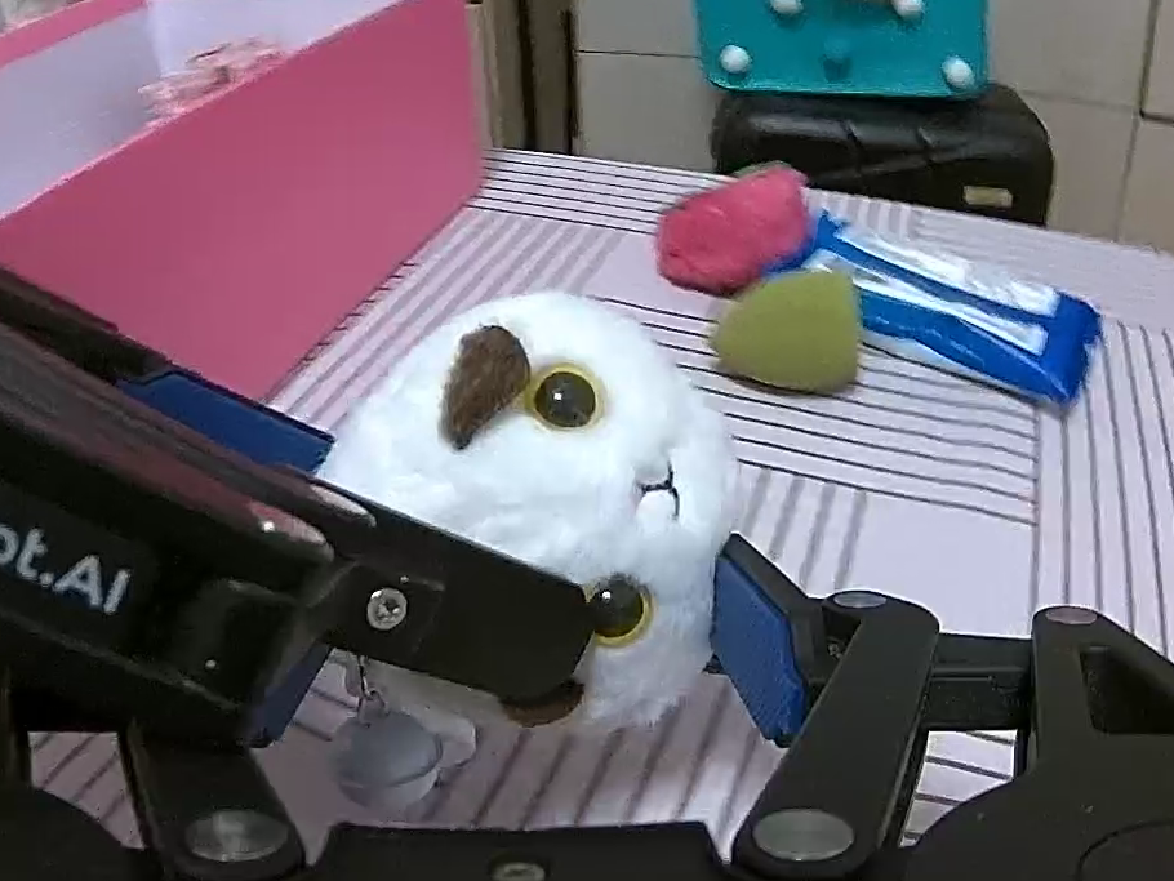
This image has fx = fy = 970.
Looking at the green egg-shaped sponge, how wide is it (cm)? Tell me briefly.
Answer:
Just about 4.9cm.
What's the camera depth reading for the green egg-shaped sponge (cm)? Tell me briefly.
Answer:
The depth is 30.5cm.
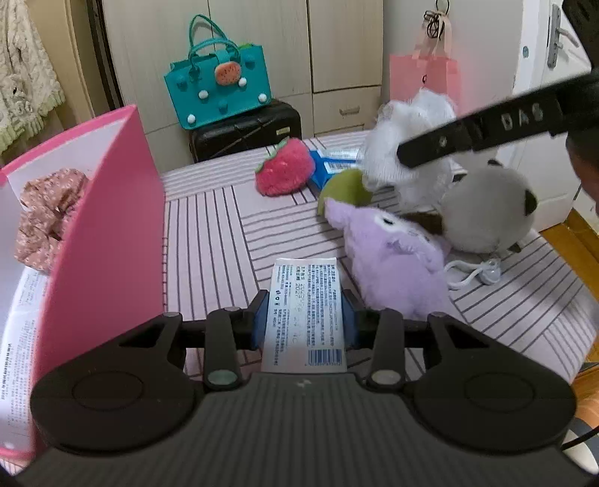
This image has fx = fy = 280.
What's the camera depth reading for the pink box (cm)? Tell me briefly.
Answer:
The depth is 10.4cm.
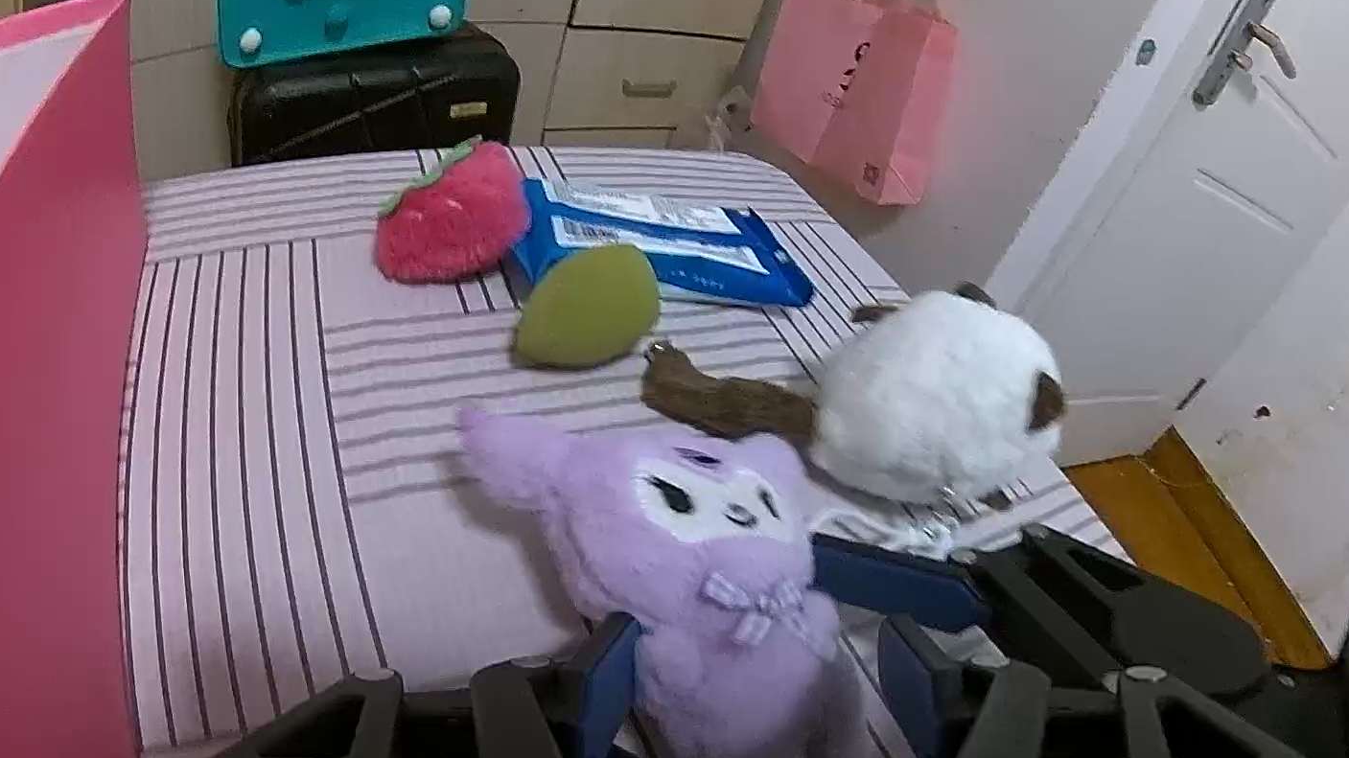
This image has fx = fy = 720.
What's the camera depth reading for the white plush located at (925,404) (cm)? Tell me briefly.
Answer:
The depth is 21.5cm.
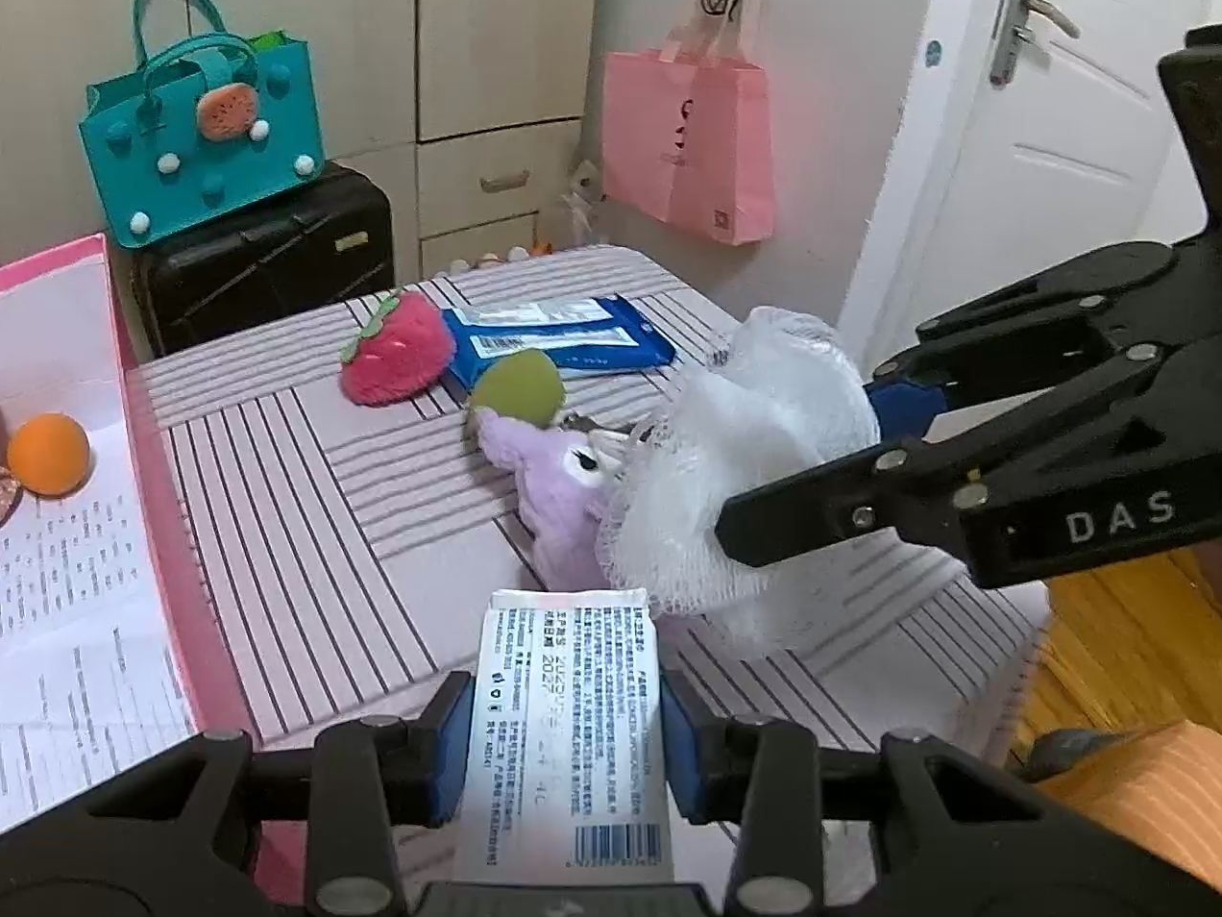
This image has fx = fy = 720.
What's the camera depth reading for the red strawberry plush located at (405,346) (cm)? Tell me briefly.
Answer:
The depth is 34.7cm.
